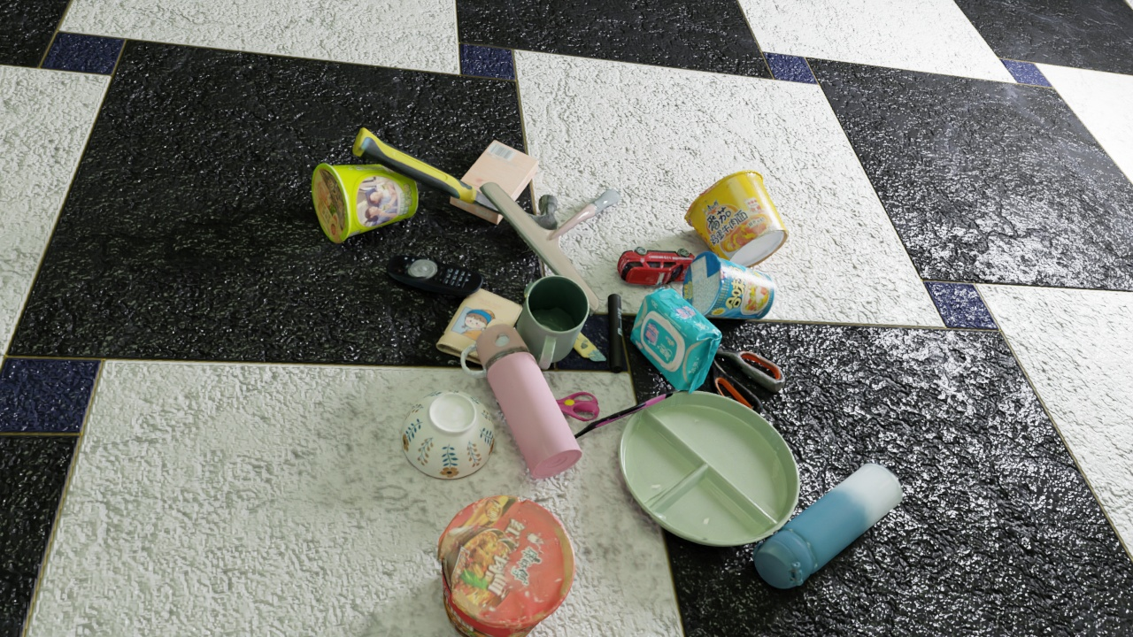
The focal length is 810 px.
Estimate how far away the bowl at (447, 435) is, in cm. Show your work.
Opposite edges: (401, 435), (494, 435)
Actual size parallel to the image plane ≈ 11.1 cm
Size in the image = 494 - 401 = 93 px
Distance = focal length · actual size / size in the image = 810 · 11.1 / 93 = 96.7 cm
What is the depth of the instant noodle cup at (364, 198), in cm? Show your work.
Opposite edges: (313, 203), (418, 203)
Actual size parallel to the image plane ≈ 15.1 cm
Size in the image = 418 - 313 = 105 px
Distance = focal length · actual size / size in the image = 810 · 15.1 / 105 = 116.5 cm
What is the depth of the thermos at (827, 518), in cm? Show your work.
Opposite edges: (762, 579), (896, 475)
Actual size parallel to the image plane ≈ 20.6 cm
Size in the image = √((896 - 762)² + (579 - 475)²) = 170 px
Distance = focal length · actual size / size in the image = 810 · 20.6 / 170 = 98.2 cm
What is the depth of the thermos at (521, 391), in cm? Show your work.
Opposite edges: (479, 335), (567, 469)
Actual size parallel to the image plane ≈ 19.7 cm
Size in the image = √((567 - 479)² + (469 - 335)²) = 160 px
Distance = focal length · actual size / size in the image = 810 · 19.7 / 160 = 99.7 cm
